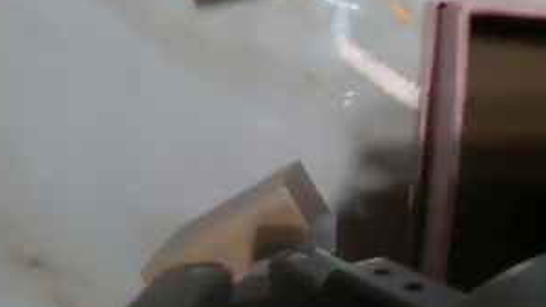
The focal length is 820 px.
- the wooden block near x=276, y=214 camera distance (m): 0.29
